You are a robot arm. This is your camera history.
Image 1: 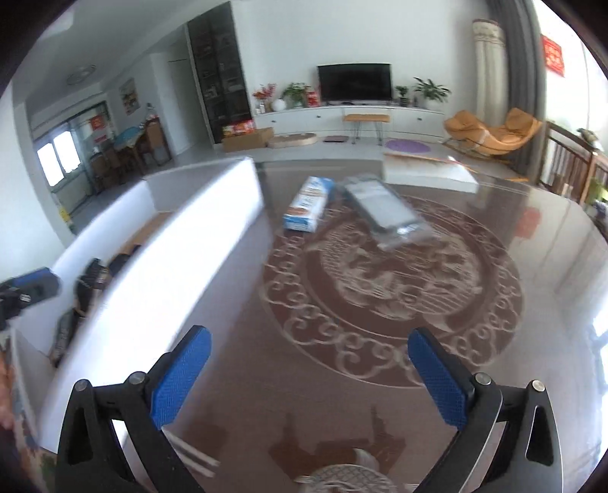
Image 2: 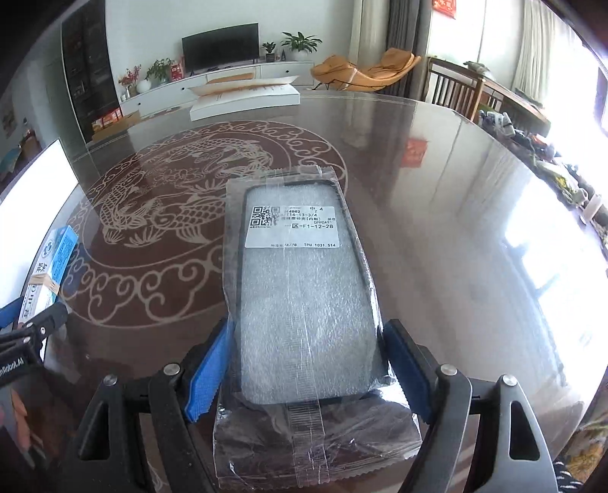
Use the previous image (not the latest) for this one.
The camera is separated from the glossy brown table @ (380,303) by 0.235m.
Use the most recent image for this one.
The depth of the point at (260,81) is 0.372m.
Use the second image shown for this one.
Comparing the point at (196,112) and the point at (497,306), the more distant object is the point at (196,112).
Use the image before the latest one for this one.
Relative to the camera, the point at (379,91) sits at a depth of 2.167m.
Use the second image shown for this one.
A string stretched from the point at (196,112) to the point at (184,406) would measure 0.454m.
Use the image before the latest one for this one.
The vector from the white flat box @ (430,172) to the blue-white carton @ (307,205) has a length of 0.271m.
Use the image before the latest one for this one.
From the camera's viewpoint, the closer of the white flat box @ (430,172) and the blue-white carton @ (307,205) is the blue-white carton.
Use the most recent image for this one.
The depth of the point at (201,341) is 0.119m.
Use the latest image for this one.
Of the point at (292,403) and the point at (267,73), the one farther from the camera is the point at (267,73).
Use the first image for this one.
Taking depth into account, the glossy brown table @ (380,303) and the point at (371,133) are 2.766m apart.
